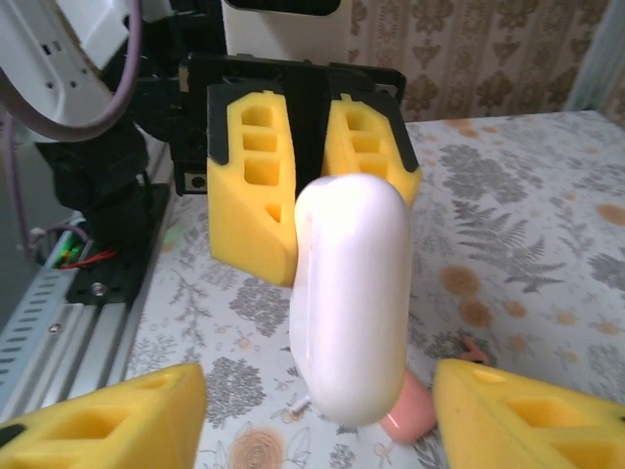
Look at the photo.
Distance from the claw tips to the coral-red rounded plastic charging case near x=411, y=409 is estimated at 8.5 inches.
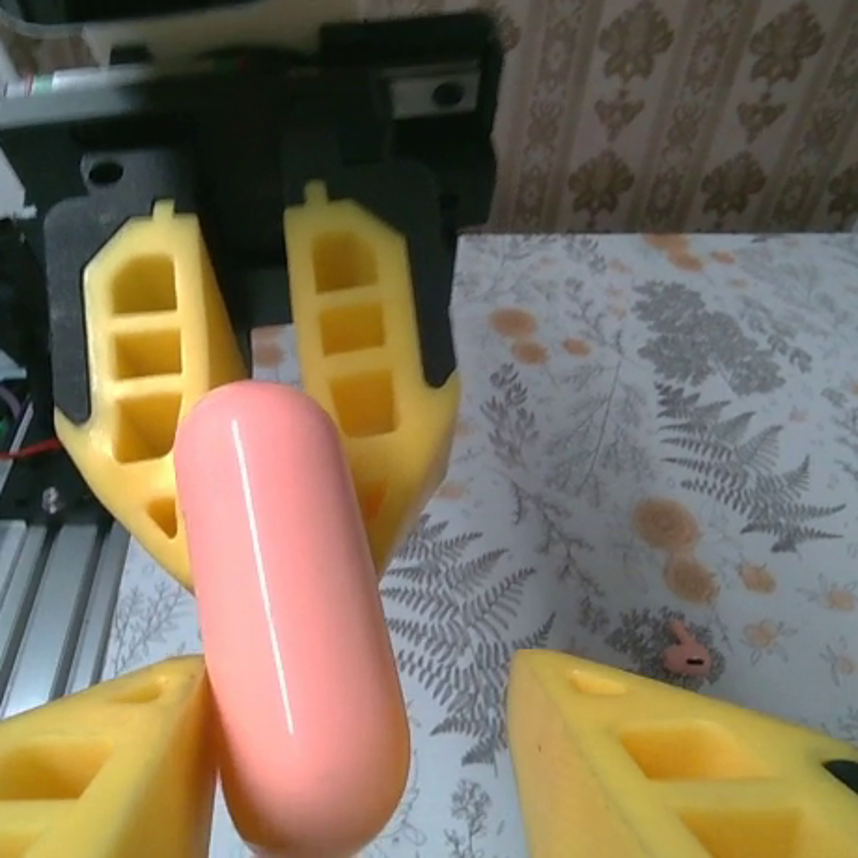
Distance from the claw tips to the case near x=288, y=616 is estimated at 0.8 inches.
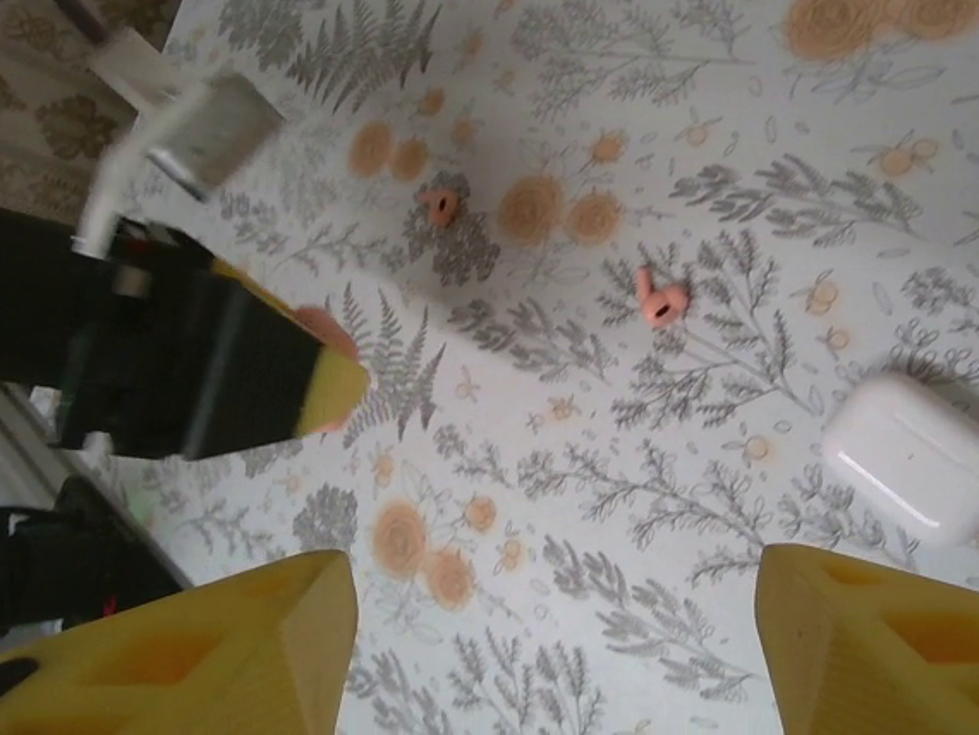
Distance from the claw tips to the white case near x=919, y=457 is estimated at 7.3 inches.
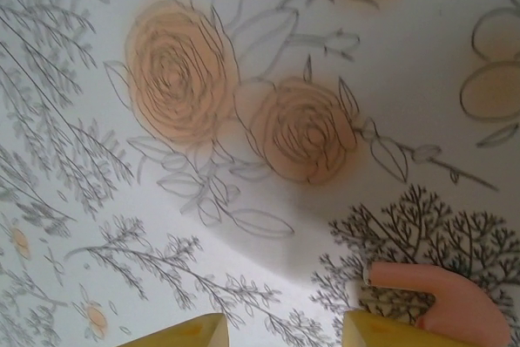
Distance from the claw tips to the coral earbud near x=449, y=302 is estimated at 1.7 inches.
